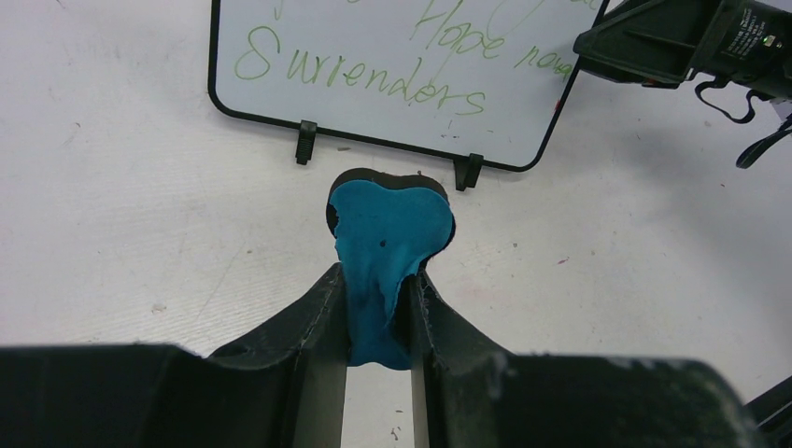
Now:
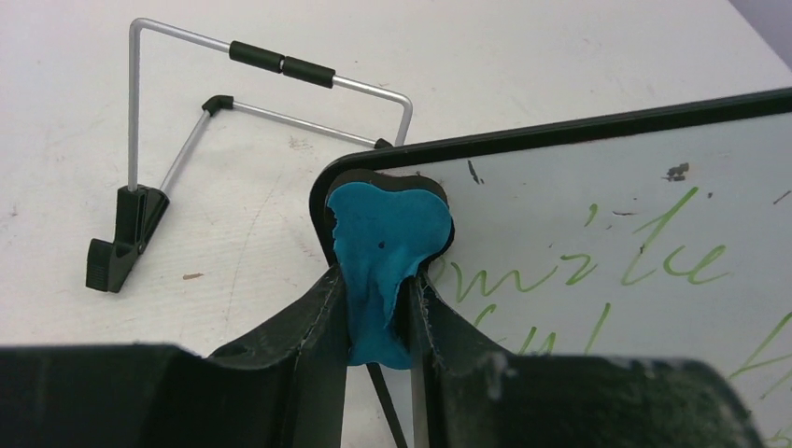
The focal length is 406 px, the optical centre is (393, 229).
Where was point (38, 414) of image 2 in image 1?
on the gripper
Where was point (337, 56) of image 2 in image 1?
out of view
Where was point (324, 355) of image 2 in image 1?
on the gripper
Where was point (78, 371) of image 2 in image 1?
on the gripper
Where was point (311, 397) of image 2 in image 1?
on the gripper
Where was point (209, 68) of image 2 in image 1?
out of view
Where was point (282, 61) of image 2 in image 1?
out of view
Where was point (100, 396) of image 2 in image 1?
on the gripper
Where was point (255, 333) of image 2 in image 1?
on the gripper
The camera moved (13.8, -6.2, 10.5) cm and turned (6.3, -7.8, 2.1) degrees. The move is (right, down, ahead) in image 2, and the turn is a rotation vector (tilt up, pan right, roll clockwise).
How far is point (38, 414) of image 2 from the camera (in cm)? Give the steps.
In image 1: it moves with the camera, so can't triangulate
Estimated depth ≈ 3.0 cm
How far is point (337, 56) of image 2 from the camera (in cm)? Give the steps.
In image 1: out of view, so can't triangulate
Estimated depth ≈ 37.7 cm
